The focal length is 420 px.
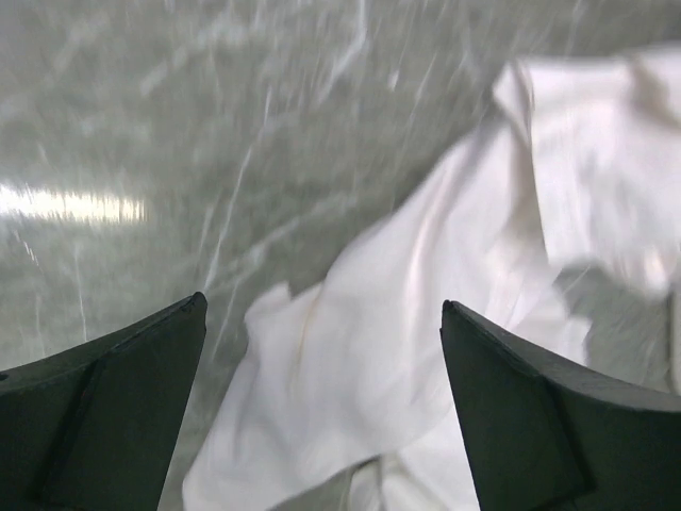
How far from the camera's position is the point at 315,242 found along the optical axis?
318mm

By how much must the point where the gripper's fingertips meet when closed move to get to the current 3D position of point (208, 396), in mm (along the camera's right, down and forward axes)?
(-84, 77, 134)

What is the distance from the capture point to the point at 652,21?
50.7 centimetres

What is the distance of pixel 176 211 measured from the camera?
0.905 ft

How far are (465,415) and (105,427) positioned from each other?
0.304 ft

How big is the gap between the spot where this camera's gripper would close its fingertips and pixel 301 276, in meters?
0.16

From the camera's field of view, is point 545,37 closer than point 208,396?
No

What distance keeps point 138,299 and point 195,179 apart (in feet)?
0.29

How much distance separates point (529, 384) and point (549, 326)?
12.55 inches

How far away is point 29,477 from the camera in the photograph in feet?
0.22

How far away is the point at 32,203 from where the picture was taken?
0.795ft

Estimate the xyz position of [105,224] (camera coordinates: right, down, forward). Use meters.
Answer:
(-0.146, -0.021, 0.258)

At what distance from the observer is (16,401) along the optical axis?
63mm

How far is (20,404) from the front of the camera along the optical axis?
64mm

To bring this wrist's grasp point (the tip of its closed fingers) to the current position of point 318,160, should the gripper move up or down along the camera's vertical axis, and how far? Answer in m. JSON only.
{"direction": "up", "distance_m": 0.093}

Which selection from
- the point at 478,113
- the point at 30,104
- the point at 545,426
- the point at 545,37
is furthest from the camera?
the point at 545,37

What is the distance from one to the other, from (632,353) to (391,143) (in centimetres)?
39.1

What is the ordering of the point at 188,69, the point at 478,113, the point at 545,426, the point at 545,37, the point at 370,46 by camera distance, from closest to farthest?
the point at 545,426
the point at 188,69
the point at 370,46
the point at 478,113
the point at 545,37

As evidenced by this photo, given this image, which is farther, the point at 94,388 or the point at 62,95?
the point at 62,95

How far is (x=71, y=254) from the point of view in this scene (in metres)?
0.25

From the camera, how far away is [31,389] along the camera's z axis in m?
0.07

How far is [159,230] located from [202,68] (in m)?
0.12

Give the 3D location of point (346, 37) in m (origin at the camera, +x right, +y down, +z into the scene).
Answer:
(0.006, -0.176, 0.330)

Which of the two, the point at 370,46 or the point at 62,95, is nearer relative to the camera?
the point at 62,95

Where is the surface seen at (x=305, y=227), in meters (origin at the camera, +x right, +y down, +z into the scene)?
(-0.025, -0.023, 0.314)

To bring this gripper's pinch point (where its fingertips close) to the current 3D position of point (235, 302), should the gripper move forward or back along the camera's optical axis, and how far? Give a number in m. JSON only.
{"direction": "forward", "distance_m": 0.142}

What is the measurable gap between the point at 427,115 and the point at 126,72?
9.25 inches
